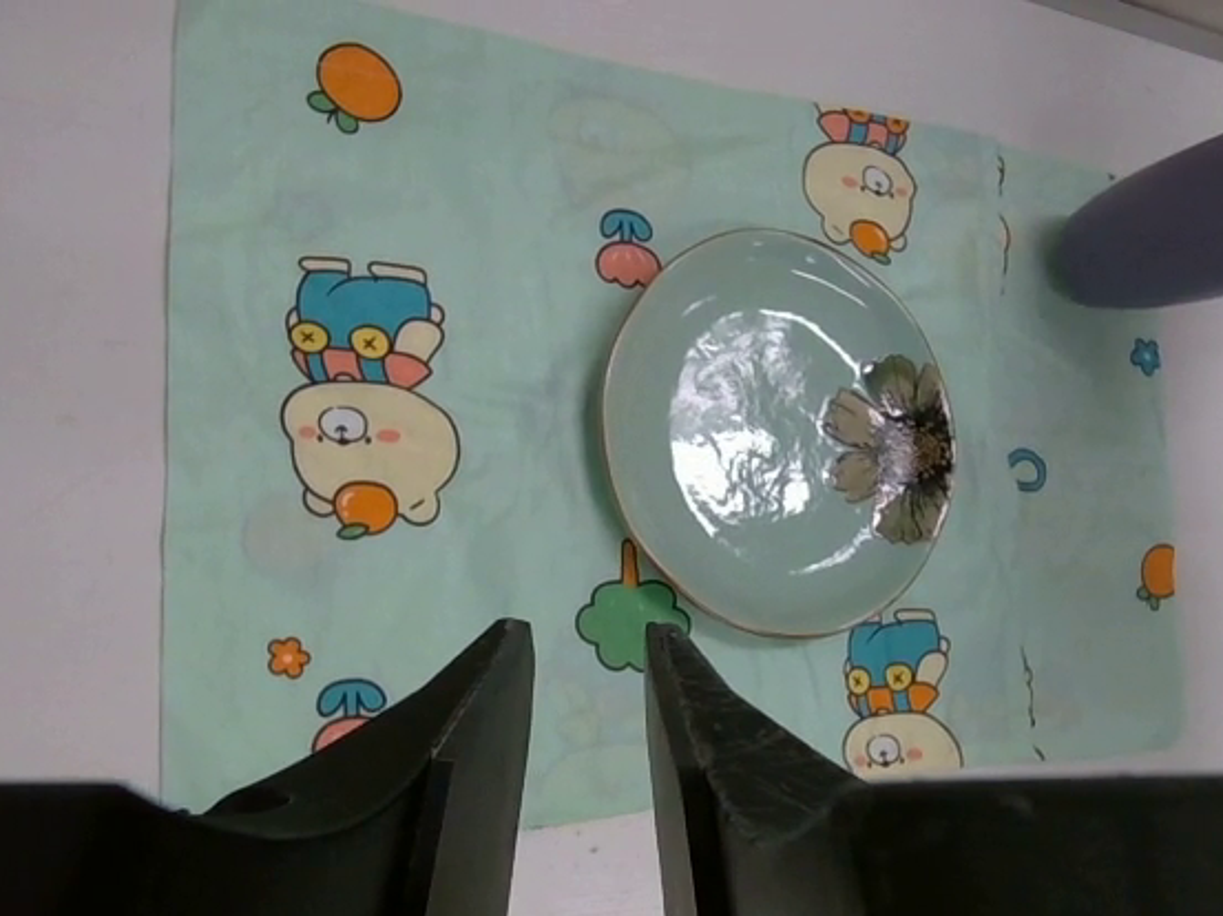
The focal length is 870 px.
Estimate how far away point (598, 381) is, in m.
0.405
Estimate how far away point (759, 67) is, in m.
0.453
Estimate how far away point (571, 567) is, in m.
0.393
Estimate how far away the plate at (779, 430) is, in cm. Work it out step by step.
Real span ≈ 19.8 cm
Edge pixels: (778, 233), (778, 633)
Span in the image = 633 - 233 = 400 px
Depth = focal length · real span / span in the image = 870 · 19.8 / 400 = 43.1 cm
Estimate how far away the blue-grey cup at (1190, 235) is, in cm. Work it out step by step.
Real span ≈ 7.7 cm
Edge pixels: (1158, 161), (1217, 295)
Span in the image = √((1217 - 1158)² + (295 - 161)²) = 146 px
Depth = focal length · real span / span in the image = 870 · 7.7 / 146 = 45.9 cm
